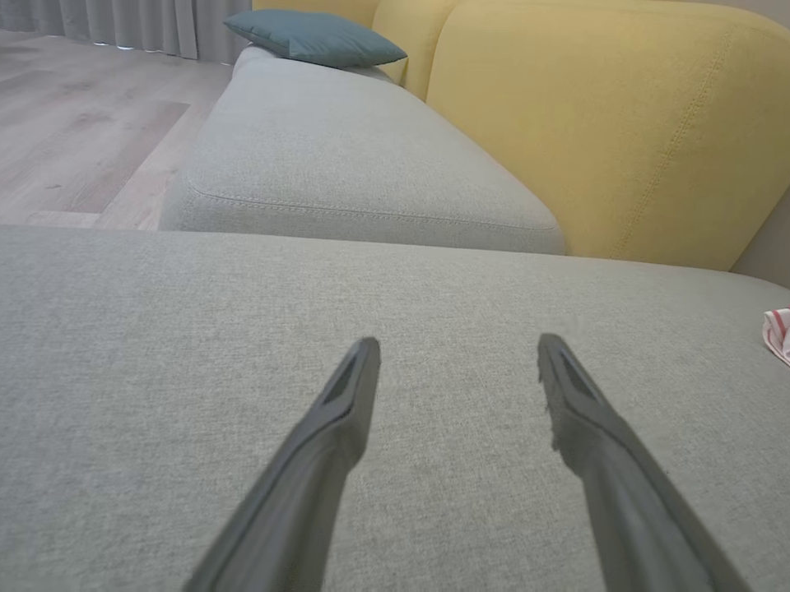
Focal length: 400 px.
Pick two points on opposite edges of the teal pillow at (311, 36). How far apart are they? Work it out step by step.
Physical size ≈ 66.1 cm
Opposite edges: (226, 20), (406, 55)
Apparent size = sqrt((406 - 226)^2 + (55 - 20)^2) = 183 px
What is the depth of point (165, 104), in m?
1.759
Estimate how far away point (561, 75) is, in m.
0.731
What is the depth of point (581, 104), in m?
0.676
